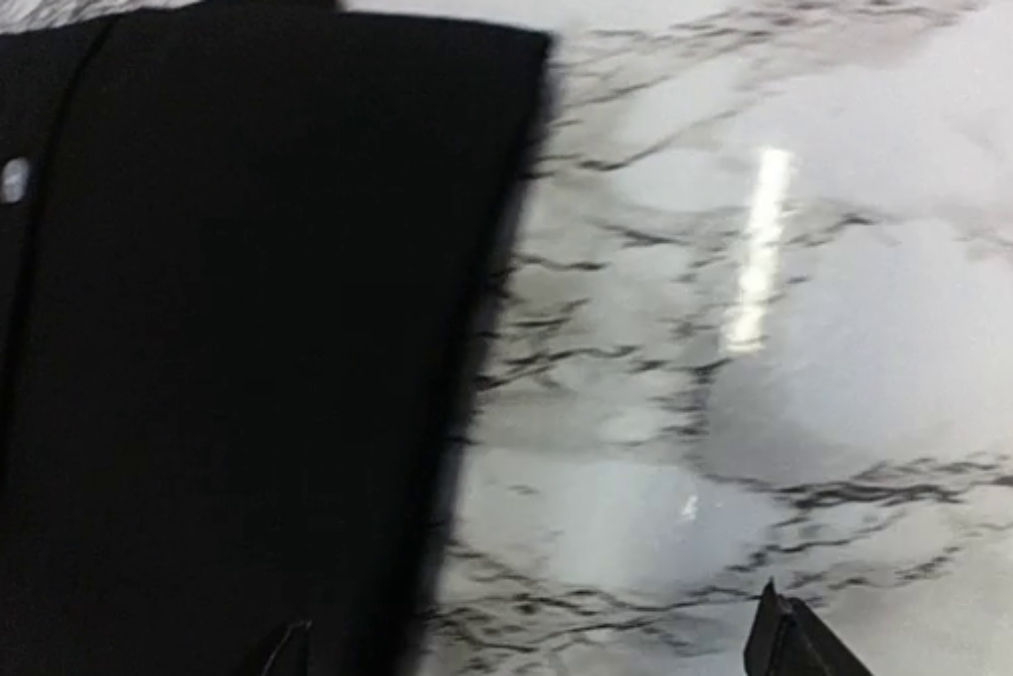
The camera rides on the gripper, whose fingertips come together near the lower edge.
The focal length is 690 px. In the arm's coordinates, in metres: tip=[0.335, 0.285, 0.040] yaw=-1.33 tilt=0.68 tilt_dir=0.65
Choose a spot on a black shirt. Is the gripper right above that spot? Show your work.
Black shirt: pixel (234, 332)
Where the gripper would land: (573, 608)
Offset right in the image ≈ -0.070 m
Offset up in the image ≈ 0.054 m
Image right, in the arm's axes = (cos(yaw), sin(yaw)) = (cos(-1.33), sin(-1.33)) = (0.238, -0.971)
Image up, in the arm's axes = (-sin(yaw), cos(yaw)) = (0.971, 0.238)
Move = offset right × image right + offset up × image up = -0.070 × (0.238, -0.971) + 0.054 × (0.971, 0.238) = (0.036, 0.081) m
Goal = tip + move = (0.335, 0.285) + (0.036, 0.081) = (0.371, 0.366) m
Length of the move = √(0.036² + 0.081²) = 0.089 m
Lined up (within 0.02 m)? 0.089 ≥ 0.02, so no
